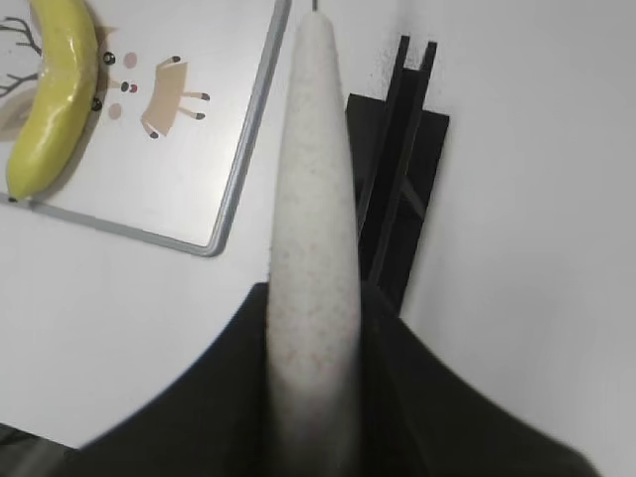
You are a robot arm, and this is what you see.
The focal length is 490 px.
Please report the distance between the lens and the black slotted knife stand located at <398, 189>. Report lengths in inches. 9.5 inches
Please report the distance between the lens and the cutting board located at <239, 178>. Report lengths in inches. 14.7 inches
Please report the distance between the lens and the point at <115, 172>. Report lengths in inches. 14.8 inches
